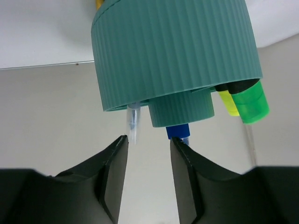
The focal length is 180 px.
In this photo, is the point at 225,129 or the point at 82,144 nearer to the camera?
the point at 82,144

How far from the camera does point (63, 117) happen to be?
1.324 ft

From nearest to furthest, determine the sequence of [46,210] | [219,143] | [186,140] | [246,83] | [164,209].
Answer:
[46,210]
[246,83]
[186,140]
[164,209]
[219,143]

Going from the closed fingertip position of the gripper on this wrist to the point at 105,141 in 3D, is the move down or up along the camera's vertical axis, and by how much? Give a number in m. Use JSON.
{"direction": "down", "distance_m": 0.051}

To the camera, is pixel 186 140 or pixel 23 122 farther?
pixel 23 122

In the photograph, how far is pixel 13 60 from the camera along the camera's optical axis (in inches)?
9.77

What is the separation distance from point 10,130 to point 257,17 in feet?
1.580

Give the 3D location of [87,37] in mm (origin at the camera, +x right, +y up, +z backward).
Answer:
(-73, 91, -223)

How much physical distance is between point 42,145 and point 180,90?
0.378m

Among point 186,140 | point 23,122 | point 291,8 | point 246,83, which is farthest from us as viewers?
point 23,122

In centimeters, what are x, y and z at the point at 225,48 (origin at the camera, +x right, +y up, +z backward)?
(4.9, 3.9, -11.4)

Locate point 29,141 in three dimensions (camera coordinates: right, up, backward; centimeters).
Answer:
(-24.6, -6.4, -38.0)

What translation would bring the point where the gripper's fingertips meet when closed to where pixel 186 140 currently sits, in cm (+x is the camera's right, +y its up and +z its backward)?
(3.7, -0.7, -2.7)

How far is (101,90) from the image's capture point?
0.489 ft

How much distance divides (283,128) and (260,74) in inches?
17.07

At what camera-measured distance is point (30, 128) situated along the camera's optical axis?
0.381 m

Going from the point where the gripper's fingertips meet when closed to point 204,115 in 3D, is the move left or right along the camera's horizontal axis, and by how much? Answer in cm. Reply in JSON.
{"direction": "right", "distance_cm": 4.8}

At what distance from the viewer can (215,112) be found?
0.541 metres

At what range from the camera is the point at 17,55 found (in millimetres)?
237

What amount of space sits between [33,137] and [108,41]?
1.131 feet

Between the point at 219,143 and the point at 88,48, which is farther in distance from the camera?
the point at 219,143

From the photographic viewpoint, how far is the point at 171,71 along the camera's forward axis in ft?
0.365

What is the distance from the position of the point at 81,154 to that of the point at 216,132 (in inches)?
14.69

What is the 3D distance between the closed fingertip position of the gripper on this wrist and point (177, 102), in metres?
0.037

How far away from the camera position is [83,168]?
77 millimetres

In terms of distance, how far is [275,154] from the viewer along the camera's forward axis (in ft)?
1.643

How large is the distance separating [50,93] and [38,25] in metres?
0.248
